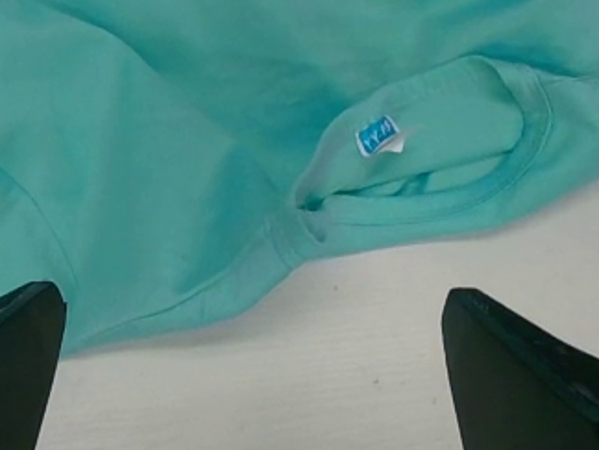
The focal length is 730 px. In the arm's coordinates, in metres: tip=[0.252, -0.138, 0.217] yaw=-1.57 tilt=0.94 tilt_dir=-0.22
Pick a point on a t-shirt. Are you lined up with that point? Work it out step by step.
T-shirt: at (202, 30)
Where the gripper would land if it went straight down: (156, 266)
Offset right in the image ~ 0.026 m
Offset up in the image ~ 0.108 m
Image right, in the arm's axes = (cos(yaw), sin(yaw)) = (cos(-1.57), sin(-1.57)) = (0.001, -1.000)
Image up, in the arm's axes = (-sin(yaw), cos(yaw)) = (1.000, 0.001)
Move = offset right * image right + offset up * image up = 0.026 * (0.001, -1.000) + 0.108 * (1.000, 0.001) = (0.108, -0.026) m
Target = tip + move = (0.252, -0.138) + (0.108, -0.026) = (0.360, -0.164) m
Length of the move = sqrt(0.108**2 + (-0.026)**2) = 0.111 m
Lined up (within 0.02 m)? 0.111 >= 0.02, so no
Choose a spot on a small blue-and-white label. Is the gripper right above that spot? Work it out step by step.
Small blue-and-white label: at (379, 132)
Where the gripper would land if it went straight down: (156, 266)
Offset right in the image ~ 0.105 m
Offset up in the image ~ 0.061 m
Image right, in the arm's axes = (cos(yaw), sin(yaw)) = (cos(-1.57), sin(-1.57)) = (0.001, -1.000)
Image up, in the arm's axes = (-sin(yaw), cos(yaw)) = (1.000, 0.001)
Move = offset right * image right + offset up * image up = 0.105 * (0.001, -1.000) + 0.061 * (1.000, 0.001) = (0.061, -0.105) m
Target = tip + move = (0.252, -0.138) + (0.061, -0.105) = (0.313, -0.243) m
Length of the move = sqrt(0.061**2 + (-0.105)**2) = 0.121 m
Lined up (within 0.02 m)? 0.121 >= 0.02, so no
